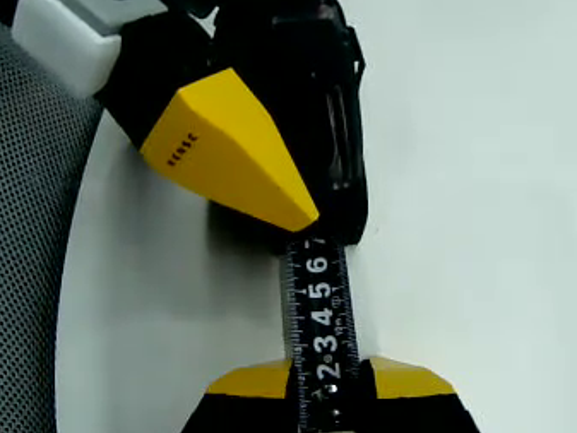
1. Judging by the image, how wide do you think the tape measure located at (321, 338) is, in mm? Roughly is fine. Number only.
24
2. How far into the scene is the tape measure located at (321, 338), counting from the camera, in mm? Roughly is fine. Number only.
116
